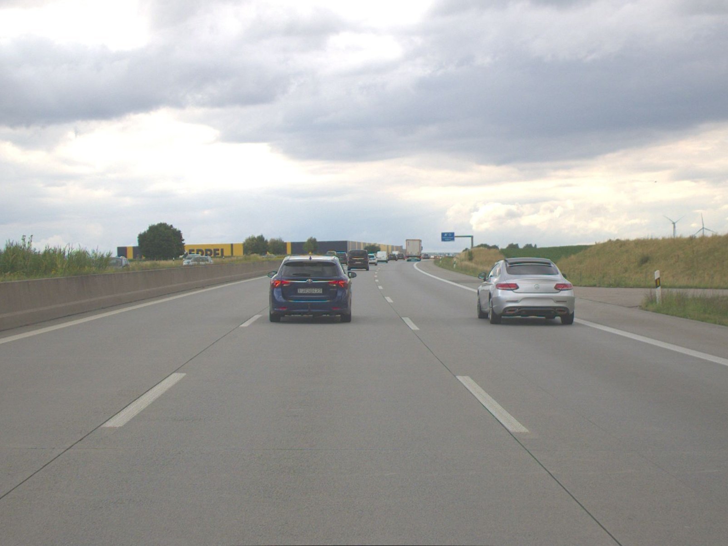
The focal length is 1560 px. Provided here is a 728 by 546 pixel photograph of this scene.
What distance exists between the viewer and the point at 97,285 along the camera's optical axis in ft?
129

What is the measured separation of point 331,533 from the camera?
856 cm

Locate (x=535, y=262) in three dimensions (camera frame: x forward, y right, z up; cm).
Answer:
(3195, 351, 21)

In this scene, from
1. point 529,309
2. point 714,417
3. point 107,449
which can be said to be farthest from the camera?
point 529,309

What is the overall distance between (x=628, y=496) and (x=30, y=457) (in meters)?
4.50

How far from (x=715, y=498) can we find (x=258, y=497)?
290 centimetres

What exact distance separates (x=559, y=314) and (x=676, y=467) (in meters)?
20.1

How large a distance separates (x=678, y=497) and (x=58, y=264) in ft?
105

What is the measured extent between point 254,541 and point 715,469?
4205mm

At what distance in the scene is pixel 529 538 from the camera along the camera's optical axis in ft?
27.8

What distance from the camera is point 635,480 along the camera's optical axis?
34.9 ft

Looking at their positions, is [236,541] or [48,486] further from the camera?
[48,486]

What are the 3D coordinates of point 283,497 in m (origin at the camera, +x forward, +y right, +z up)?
(9.85, -0.51, -1.41)

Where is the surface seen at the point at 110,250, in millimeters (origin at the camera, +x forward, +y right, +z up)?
(42850, -6962, 632)

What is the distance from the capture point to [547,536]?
8.56 m

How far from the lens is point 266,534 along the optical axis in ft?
27.8

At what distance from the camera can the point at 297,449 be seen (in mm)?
12170

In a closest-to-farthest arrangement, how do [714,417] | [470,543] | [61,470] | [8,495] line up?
[470,543] < [8,495] < [61,470] < [714,417]

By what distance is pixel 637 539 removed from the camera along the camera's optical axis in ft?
27.5

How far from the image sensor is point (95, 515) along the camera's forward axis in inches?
358

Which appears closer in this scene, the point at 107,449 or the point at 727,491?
the point at 727,491

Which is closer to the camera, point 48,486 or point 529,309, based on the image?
point 48,486

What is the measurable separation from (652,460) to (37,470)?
4509 mm
